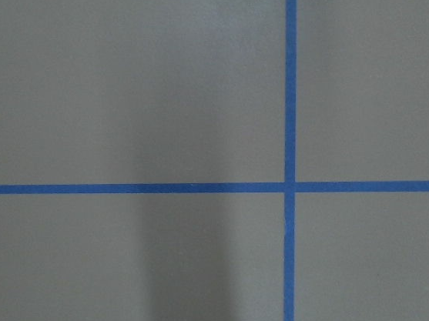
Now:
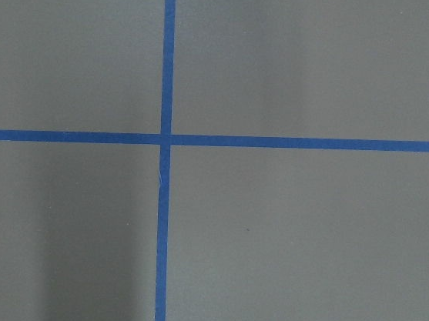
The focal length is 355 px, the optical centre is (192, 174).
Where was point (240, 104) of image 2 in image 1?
[367, 148]
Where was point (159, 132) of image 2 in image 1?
[282, 180]
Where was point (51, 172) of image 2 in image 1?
[180, 221]
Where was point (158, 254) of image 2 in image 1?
[285, 299]
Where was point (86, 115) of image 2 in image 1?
[211, 166]
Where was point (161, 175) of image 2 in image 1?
[286, 223]
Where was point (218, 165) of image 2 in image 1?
[345, 212]
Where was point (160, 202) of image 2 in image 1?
[286, 248]
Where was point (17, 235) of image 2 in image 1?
[151, 279]
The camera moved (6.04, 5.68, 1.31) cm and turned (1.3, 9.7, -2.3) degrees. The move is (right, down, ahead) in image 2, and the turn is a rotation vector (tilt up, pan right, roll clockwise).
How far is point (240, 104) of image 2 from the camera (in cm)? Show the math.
Same point in image 1: (367, 148)
Lens distortion: small
With the camera's turn undone = (367, 148) rotated by (-1.3, -9.7, 2.3) degrees = (298, 163)
Disparity in y = 163 - 104 = 59 px
Pixels from centre = 163 - 174 = -11 px
Depth = (focal length × move down - pixels from centre × move ahead) / disparity = (355 × 5.68 - (-11) × 1.31) / 59 = (2016.4 - (-14.41)) / 59 = 2030.81 / 59 = 34.4 cm
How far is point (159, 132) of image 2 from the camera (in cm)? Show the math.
Same point in image 1: (282, 180)
Lens distortion: small
With the camera's turn undone = (282, 180) rotated by (-1.3, -9.7, 2.3) degrees = (220, 190)
Disparity in x = 220 - 159 = 61 px
Pixels from centre = 220 - 192 = 28 px
Depth = (focal length × move right - pixels from centre × move ahead) / disparity = (355 × 6.04 - 28 × 1.31) / 61 = (2144.2 - 36.68) / 61 = 2107.52 / 61 = 34.5 cm
